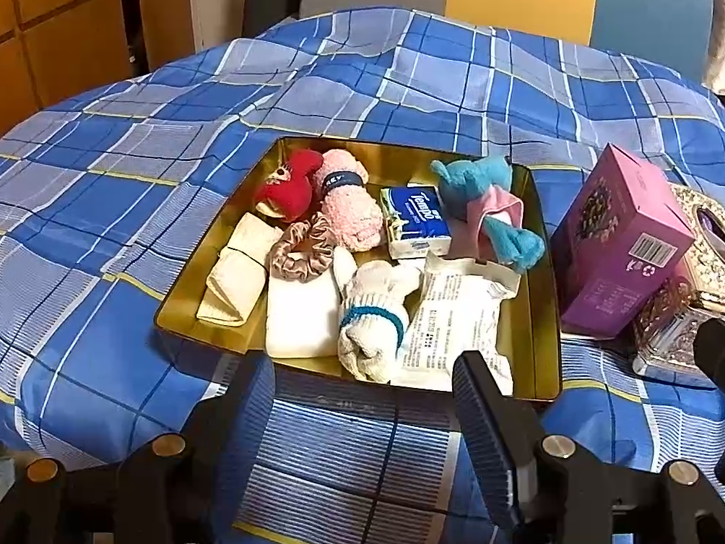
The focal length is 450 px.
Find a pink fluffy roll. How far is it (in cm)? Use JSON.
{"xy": [351, 206], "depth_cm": 38.6}
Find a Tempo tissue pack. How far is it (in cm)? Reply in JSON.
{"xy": [416, 221], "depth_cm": 38.0}
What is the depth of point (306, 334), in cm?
31.4
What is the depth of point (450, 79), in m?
0.71
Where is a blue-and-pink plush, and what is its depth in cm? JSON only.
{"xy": [488, 206], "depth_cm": 34.5}
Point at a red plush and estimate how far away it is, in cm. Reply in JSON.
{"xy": [289, 185], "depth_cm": 41.0}
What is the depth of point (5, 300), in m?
0.34
